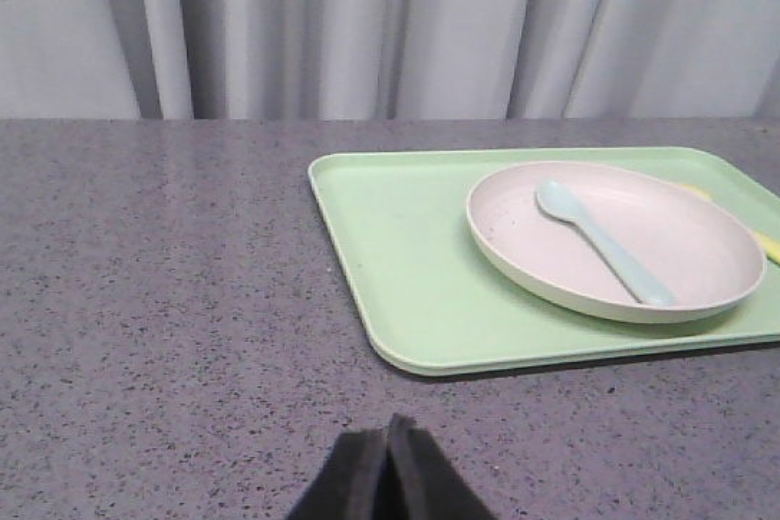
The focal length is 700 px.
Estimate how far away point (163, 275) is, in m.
0.434
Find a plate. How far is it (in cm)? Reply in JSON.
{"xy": [687, 240], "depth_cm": 50.8}
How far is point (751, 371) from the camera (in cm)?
40.9
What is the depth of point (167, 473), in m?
0.312
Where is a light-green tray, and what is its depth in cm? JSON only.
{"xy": [441, 315], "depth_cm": 42.3}
